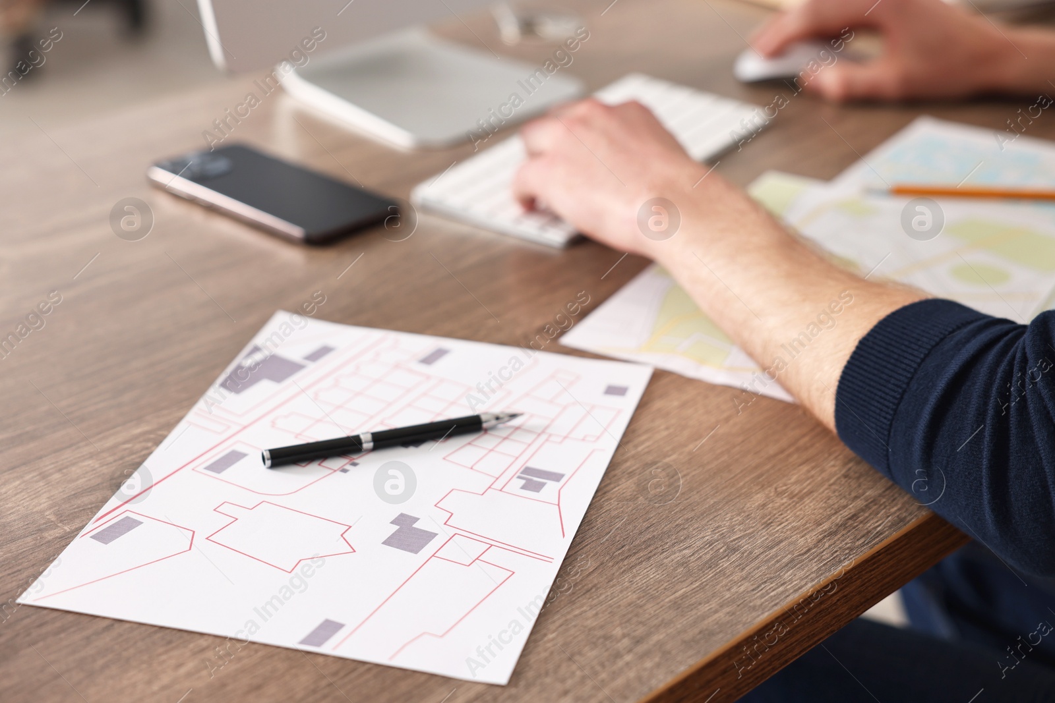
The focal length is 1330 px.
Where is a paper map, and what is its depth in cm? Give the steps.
Position in the image: (357, 514)
Endpoints: (19, 599), (614, 447)
Apparent size = √((614 − 19)² + (599 − 447)²) = 614 px
True size ≈ 27.3 cm
Depth = focal length × true size ÷ apparent size = 1330 × 27.3 ÷ 614 = 59.1 cm
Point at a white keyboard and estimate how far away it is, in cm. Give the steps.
Position in the image: (502, 161)
Endpoints: (426, 209), (759, 107)
Apparent size = √((759 − 426)² + (209 − 107)²) = 348 px
True size ≈ 22.6 cm
Depth = focal length × true size ÷ apparent size = 1330 × 22.6 ÷ 348 = 86.4 cm
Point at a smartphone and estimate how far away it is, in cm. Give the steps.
Position in the image: (271, 193)
Endpoints: (151, 165), (398, 214)
Apparent size = √((398 − 151)² + (214 − 165)²) = 252 px
True size ≈ 15.5 cm
Depth = focal length × true size ÷ apparent size = 1330 × 15.5 ÷ 252 = 81.8 cm
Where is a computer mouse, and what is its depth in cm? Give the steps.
Position in the image: (780, 62)
Endpoints: (732, 73), (831, 49)
Apparent size = √((831 − 732)² + (73 − 49)²) = 102 px
True size ≈ 7.7 cm
Depth = focal length × true size ÷ apparent size = 1330 × 7.7 ÷ 102 = 100.4 cm
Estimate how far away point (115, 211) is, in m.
0.812
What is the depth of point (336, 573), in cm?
56.2
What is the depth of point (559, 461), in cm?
61.6
